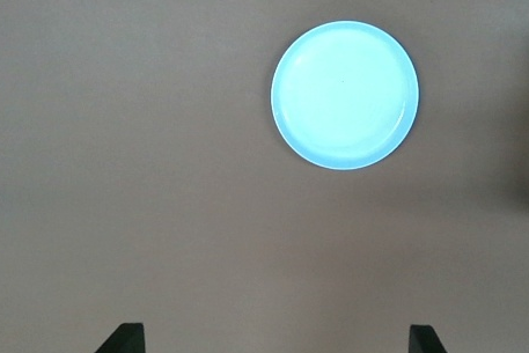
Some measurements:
Width of the blue plate at (345, 89) please. In centimetres, please. Tell me briefly. Answer: 18.5 centimetres wide.
